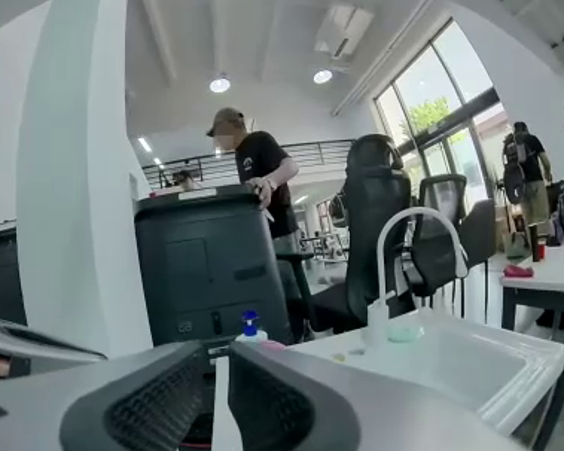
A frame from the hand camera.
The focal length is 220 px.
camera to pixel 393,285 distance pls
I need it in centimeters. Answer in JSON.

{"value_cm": 93}

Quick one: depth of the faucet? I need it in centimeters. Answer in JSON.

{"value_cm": 60}

